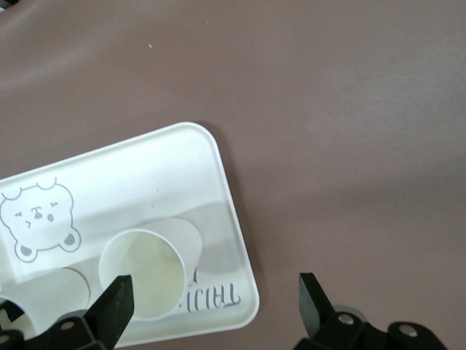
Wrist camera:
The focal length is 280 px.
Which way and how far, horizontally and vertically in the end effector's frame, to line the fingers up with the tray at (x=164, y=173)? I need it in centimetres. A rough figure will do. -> Left 6 centimetres; up 5 centimetres.
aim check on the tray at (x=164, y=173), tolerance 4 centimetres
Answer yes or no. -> No.
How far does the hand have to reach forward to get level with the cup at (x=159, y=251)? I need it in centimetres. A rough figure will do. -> 14 centimetres.
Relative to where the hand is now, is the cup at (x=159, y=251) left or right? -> Left.
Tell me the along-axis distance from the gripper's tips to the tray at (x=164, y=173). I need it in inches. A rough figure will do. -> 6 inches.
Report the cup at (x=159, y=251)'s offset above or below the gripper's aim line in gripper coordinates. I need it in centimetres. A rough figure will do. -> Down 4 centimetres.
